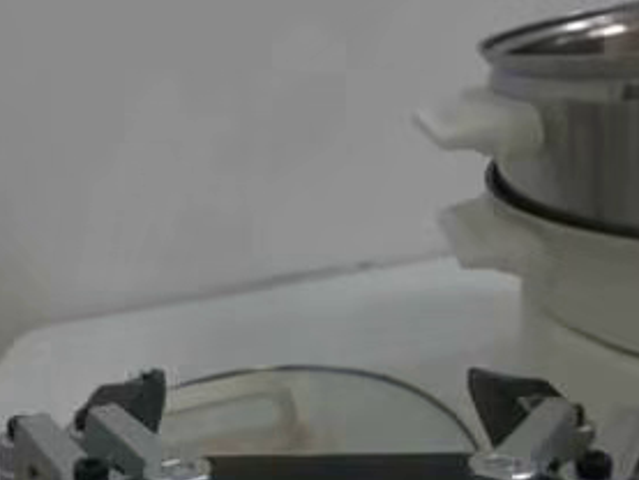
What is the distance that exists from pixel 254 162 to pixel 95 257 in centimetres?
17.8

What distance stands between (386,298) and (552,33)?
277mm

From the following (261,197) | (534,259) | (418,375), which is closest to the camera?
(534,259)

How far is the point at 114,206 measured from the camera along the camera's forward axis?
0.70 metres

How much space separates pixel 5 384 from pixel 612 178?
19.76 inches

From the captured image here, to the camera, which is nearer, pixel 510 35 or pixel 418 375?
pixel 510 35

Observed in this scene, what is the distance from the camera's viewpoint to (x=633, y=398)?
1.107ft

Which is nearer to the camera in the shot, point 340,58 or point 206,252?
point 340,58

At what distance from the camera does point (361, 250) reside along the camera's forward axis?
2.410 feet

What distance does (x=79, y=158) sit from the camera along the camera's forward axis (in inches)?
27.03

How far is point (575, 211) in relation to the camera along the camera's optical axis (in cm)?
33.5

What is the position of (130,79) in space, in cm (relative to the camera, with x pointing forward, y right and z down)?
(66.8, -17.1, -14.4)

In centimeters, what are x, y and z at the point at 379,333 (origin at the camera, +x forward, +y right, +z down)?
(60.0, 4.6, 7.2)

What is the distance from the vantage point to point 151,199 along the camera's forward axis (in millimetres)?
703

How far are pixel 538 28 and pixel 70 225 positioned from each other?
1.496 feet

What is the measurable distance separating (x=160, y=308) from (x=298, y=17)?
297 millimetres

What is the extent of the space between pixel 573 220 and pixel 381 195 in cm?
39.1

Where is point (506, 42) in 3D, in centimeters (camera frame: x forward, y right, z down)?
(43.9, 10.7, -11.4)

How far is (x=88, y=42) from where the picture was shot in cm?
65.5

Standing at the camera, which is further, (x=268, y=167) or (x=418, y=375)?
(x=268, y=167)

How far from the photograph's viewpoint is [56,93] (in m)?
0.67

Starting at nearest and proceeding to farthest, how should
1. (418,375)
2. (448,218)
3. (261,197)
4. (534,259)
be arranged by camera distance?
(534,259) → (448,218) → (418,375) → (261,197)

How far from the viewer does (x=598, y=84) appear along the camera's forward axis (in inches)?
11.73
